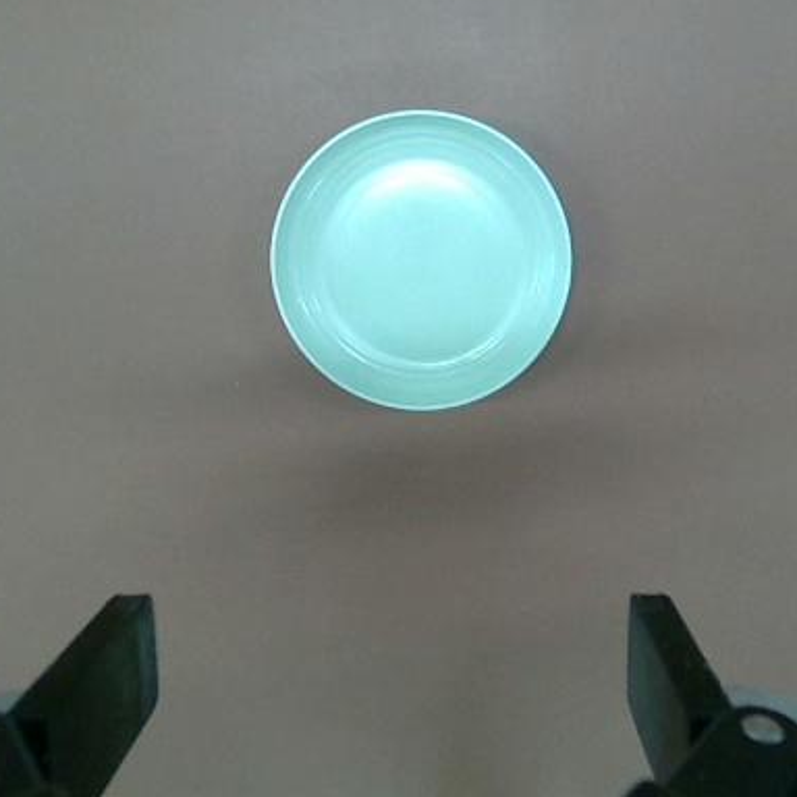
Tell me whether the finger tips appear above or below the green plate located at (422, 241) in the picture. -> below
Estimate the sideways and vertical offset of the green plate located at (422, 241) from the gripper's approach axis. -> 5 millimeters to the left, 73 millimeters up
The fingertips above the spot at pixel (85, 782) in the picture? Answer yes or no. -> yes
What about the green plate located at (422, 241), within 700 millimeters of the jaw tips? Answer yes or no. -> yes
